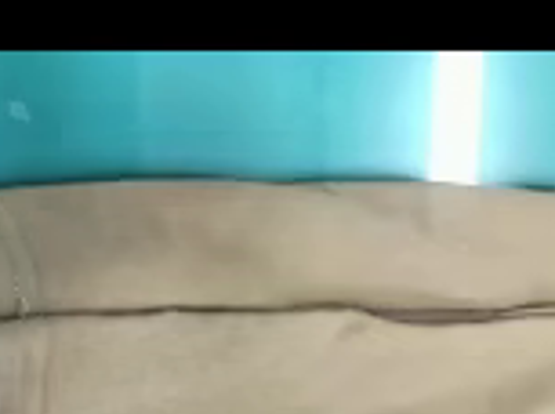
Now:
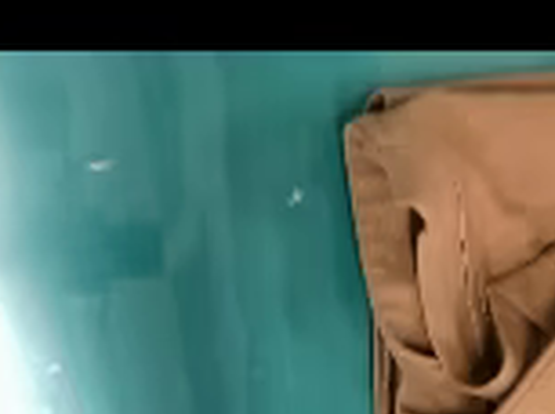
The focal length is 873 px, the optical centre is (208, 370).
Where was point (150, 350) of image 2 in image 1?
out of view
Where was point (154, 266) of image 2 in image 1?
out of view
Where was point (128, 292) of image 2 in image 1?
out of view
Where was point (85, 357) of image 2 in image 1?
out of view
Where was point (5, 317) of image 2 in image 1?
out of view
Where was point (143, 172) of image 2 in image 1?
out of view
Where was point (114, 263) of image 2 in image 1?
out of view
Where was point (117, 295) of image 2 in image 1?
out of view
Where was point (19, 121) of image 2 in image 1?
out of view
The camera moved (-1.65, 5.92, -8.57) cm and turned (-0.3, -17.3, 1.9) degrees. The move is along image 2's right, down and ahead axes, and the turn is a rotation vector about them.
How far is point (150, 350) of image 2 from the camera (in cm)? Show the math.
In image 1: out of view, so can't triangulate
Depth by eye ≈ 34.9 cm
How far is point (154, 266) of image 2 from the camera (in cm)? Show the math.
In image 1: out of view, so can't triangulate
Depth by eye ≈ 33.9 cm
